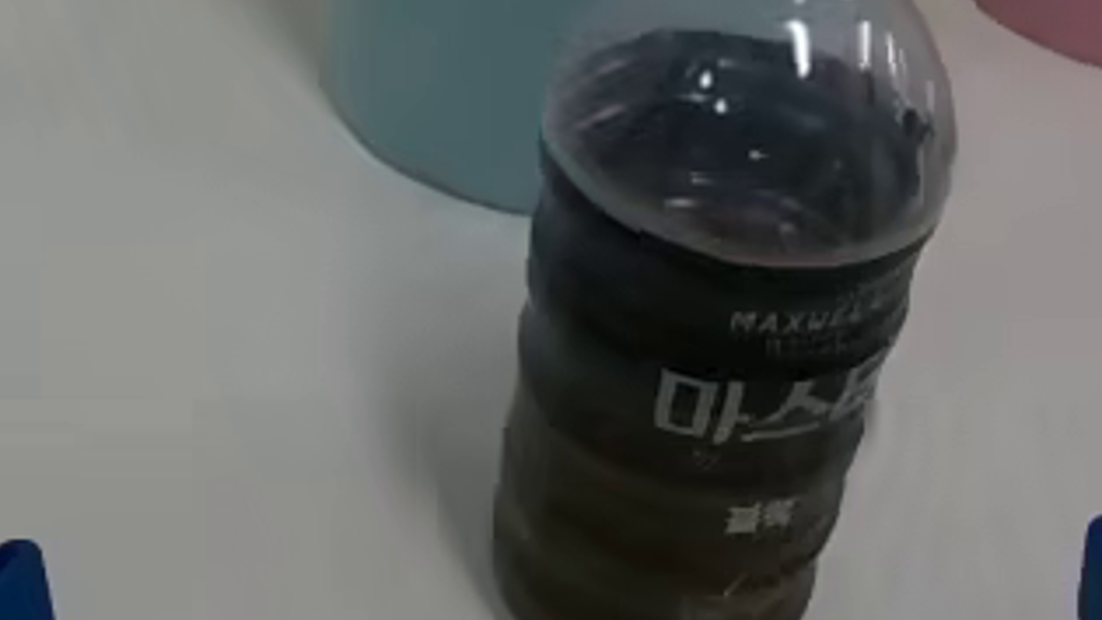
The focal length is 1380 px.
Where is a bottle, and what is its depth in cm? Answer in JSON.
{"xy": [732, 211], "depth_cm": 20.7}
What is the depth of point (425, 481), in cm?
31.2
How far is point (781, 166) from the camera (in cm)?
20.6
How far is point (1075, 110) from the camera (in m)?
0.487
